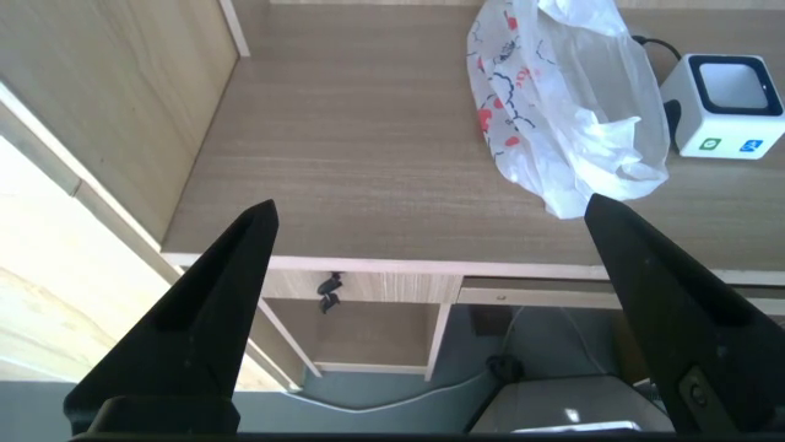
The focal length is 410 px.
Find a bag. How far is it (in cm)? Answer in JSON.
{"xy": [564, 104], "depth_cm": 35.1}
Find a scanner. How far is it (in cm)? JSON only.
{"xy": [725, 104], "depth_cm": 44.1}
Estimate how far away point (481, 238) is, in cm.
40.8
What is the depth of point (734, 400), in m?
0.071
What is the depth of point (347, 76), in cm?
54.5
